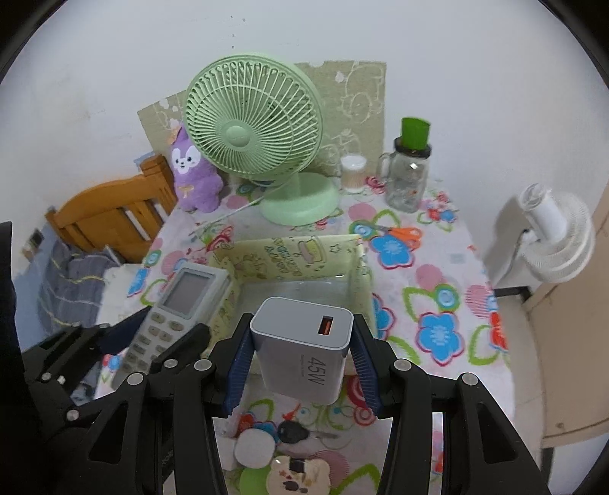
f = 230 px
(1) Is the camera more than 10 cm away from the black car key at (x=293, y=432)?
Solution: yes
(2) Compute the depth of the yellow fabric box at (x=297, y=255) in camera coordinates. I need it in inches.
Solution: 12.4
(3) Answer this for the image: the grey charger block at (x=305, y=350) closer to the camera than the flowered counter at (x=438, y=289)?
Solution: yes
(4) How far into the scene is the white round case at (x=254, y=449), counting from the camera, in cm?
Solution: 20.9
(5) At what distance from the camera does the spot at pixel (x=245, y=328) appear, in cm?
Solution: 10.3
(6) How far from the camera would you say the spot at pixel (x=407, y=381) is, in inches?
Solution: 2.6
